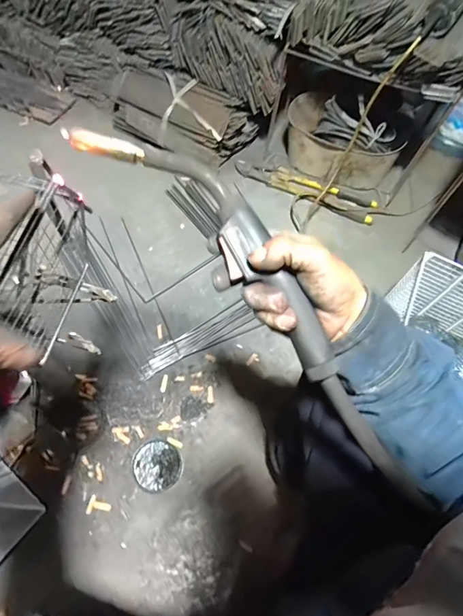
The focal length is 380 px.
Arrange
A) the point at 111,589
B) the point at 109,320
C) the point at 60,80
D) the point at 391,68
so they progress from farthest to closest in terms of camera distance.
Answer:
the point at 60,80 > the point at 109,320 > the point at 391,68 > the point at 111,589

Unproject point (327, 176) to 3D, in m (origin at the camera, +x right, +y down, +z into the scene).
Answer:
(0.275, -0.377, 1.090)

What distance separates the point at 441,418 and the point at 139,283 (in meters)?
0.78

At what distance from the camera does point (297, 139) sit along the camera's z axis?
1023mm

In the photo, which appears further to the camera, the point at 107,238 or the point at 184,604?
the point at 107,238

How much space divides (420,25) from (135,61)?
2.320 feet

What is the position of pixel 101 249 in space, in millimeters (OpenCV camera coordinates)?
(-337, -153, 992)

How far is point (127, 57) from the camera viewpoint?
103.6 centimetres

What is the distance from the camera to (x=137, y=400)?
83.3 centimetres

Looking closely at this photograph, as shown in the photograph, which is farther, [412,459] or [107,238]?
[107,238]

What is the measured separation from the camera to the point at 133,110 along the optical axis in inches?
41.16

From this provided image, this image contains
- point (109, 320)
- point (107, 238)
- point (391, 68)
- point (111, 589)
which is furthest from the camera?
point (107, 238)

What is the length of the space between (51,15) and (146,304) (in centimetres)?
84.0

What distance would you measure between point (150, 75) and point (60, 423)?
0.90 meters

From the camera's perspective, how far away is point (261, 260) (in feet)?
0.93

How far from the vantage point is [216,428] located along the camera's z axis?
32.41 inches

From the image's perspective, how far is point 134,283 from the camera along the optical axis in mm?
957

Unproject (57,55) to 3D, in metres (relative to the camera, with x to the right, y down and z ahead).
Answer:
(-0.508, -0.738, 1.113)

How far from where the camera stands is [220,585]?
0.70 meters

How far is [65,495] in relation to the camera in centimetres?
73.9

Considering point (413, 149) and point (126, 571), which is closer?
point (126, 571)

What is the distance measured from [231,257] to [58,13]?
3.736 ft

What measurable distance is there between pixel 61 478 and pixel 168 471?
0.21 metres
